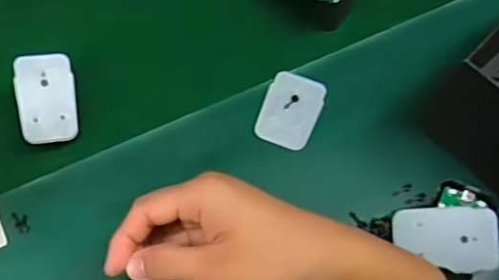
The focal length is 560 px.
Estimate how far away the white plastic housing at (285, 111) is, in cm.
46.0
